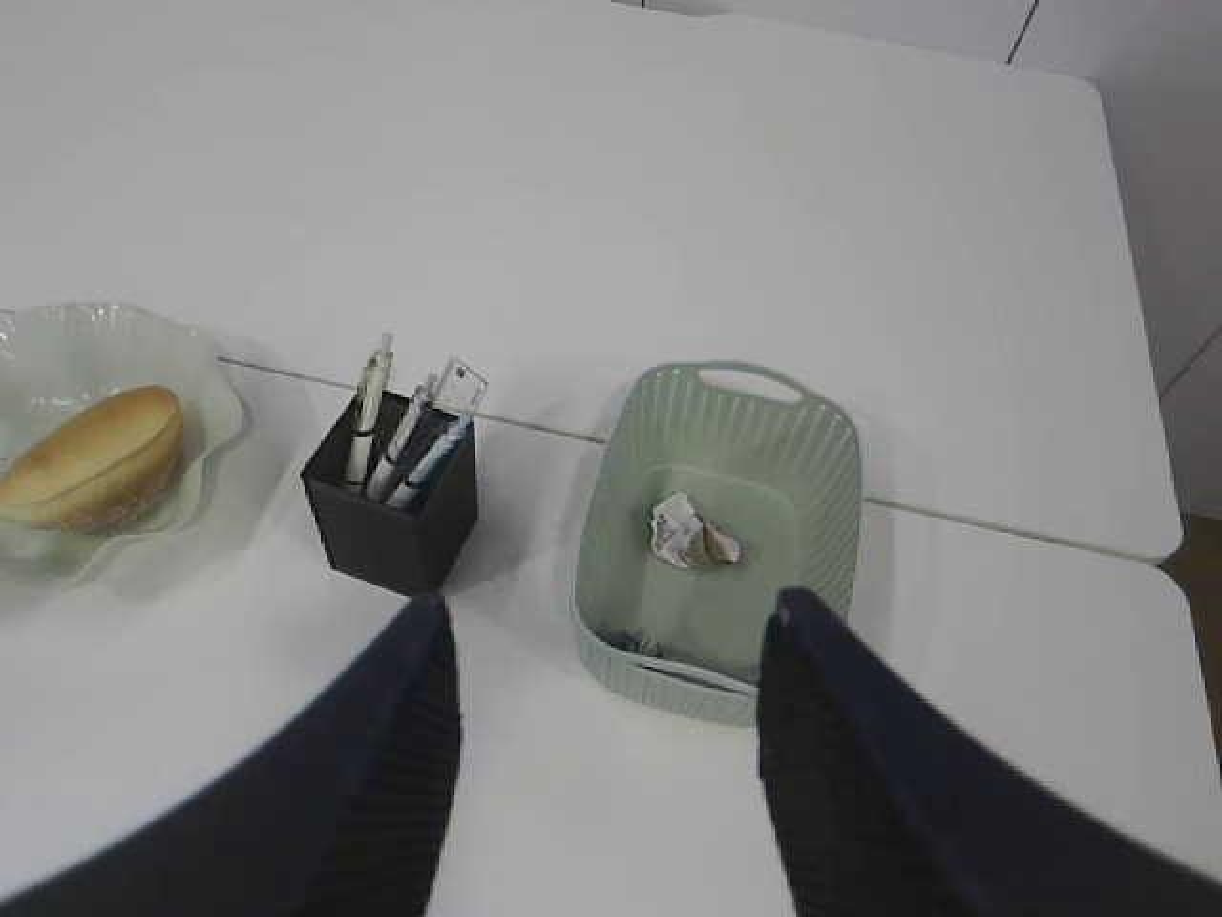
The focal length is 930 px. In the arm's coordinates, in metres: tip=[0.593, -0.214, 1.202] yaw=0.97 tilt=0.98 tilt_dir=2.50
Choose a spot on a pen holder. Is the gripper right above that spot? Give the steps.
Pen holder: pixel (392, 501)
Going straight down, the gripper lands at: (541, 906)
Offset right in the image ≈ -0.094 m
Offset up in the image ≈ 0.207 m
Image right, in the arm's axes = (cos(yaw), sin(yaw)) = (cos(0.97), sin(0.97)) = (0.565, 0.825)
Image up, in the arm's axes = (-sin(yaw), cos(yaw)) = (-0.825, 0.565)
Move = offset right × image right + offset up × image up = -0.094 × (0.565, 0.825) + 0.207 × (-0.825, 0.565) = (-0.224, 0.039) m
Goal = tip + move = (0.593, -0.214) + (-0.224, 0.039) = (0.369, -0.175) m
Distance to move = √((-0.224)² + 0.039²) = 0.227 m
Lined up (within 0.02 m)? 0.227 ≥ 0.02, so no
